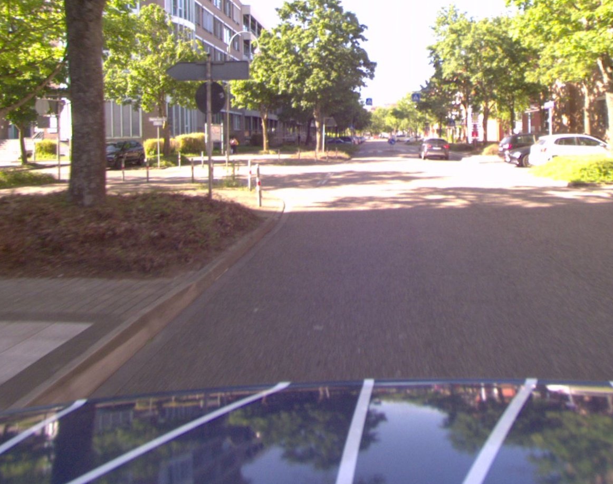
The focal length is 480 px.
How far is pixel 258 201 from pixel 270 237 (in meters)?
4.25

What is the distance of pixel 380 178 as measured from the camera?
1801 centimetres

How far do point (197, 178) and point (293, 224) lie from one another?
12.3 metres

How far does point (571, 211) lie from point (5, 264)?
386 inches

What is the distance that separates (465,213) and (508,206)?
1.53 metres

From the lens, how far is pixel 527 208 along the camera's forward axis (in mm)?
10310

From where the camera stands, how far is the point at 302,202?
40.3ft

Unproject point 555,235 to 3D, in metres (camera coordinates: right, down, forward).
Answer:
(4.08, -0.07, 7.52)

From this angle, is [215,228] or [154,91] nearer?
[215,228]

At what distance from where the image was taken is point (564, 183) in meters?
13.7

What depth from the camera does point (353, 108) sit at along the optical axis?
5194cm

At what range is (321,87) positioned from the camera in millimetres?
32880

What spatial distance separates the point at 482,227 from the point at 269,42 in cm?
3022

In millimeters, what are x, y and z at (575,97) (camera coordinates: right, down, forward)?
(24096, -12452, 38590)

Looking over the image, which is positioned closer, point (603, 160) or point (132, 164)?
point (603, 160)

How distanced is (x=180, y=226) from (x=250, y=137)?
2442 inches

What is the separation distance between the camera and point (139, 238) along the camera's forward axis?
22.2ft

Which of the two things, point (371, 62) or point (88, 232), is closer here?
point (88, 232)

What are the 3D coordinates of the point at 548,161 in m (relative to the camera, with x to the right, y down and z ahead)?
(9.44, -2.99, 17.41)

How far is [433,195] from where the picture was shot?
13.2 m

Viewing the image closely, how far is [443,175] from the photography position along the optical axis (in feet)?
62.9

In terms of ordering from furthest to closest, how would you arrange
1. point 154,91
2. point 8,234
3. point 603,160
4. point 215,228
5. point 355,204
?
1. point 154,91
2. point 603,160
3. point 355,204
4. point 215,228
5. point 8,234

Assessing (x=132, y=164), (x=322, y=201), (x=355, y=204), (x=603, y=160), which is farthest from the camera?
(x=132, y=164)
